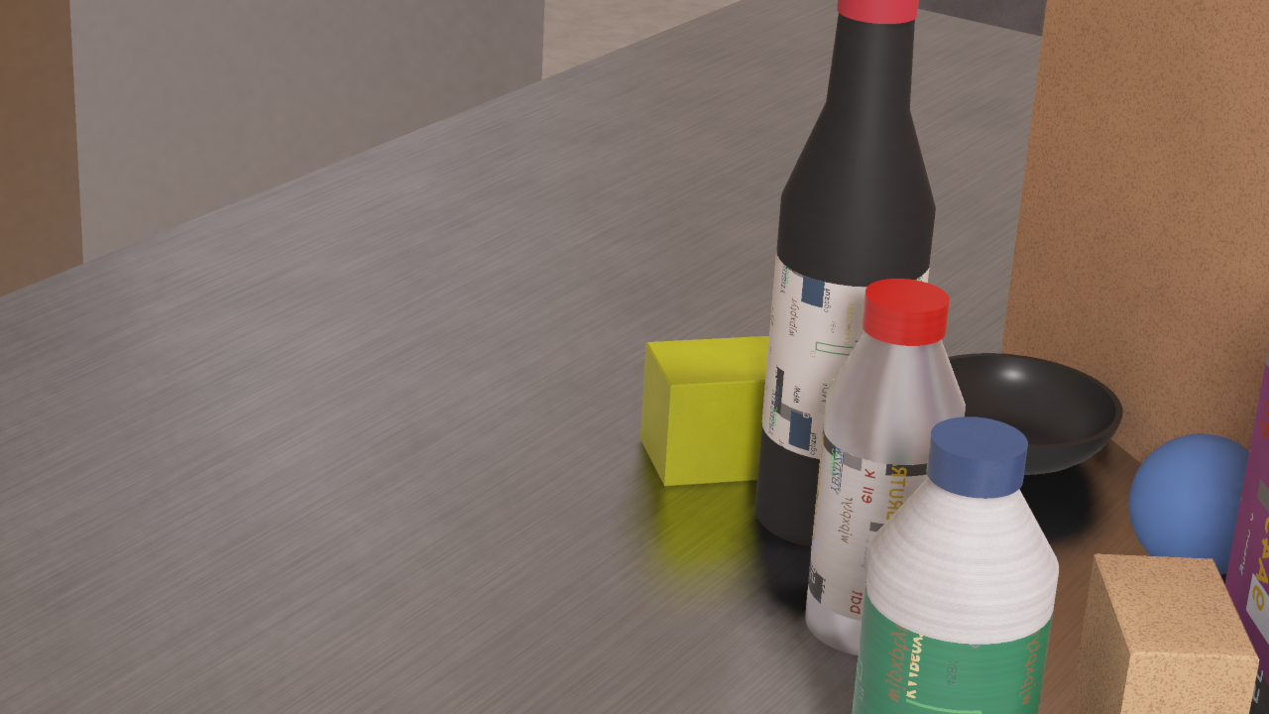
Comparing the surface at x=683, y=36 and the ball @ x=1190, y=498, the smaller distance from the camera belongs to the ball @ x=1190, y=498.
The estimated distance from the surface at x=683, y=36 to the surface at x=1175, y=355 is 25 inches.
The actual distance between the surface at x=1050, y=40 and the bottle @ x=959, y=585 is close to 16 inches.
